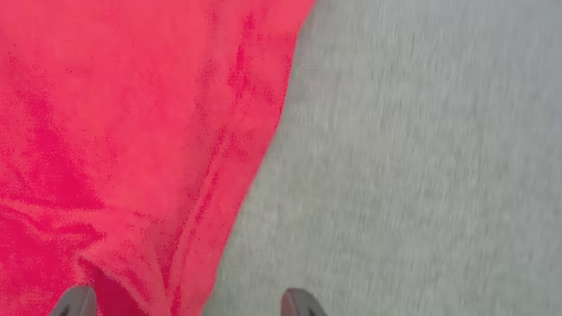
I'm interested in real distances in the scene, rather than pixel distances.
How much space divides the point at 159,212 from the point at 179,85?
0.048 m

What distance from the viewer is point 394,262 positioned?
0.175 meters

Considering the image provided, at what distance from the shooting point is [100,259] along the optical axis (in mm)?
136

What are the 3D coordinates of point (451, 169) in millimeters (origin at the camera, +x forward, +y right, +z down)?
(194, 61, 5)

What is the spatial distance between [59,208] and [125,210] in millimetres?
23

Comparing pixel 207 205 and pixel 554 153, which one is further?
pixel 554 153

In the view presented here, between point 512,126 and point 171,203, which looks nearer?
point 171,203

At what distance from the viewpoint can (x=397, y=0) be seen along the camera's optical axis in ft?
0.740

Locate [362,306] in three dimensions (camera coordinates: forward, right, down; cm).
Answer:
(16.7, 2.7, 5.1)

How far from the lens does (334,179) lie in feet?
0.600

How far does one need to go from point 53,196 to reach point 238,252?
66mm

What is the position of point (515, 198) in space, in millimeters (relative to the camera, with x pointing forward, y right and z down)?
(195, 84, 16)

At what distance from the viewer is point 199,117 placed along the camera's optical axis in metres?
0.168

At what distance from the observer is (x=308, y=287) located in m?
0.166

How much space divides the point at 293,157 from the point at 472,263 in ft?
0.237

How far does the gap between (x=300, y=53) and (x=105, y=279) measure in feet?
0.387

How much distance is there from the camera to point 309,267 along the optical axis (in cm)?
16.8

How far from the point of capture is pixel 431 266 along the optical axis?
0.177m

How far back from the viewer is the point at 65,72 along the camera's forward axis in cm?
16.9

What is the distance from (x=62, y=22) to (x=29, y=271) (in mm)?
97
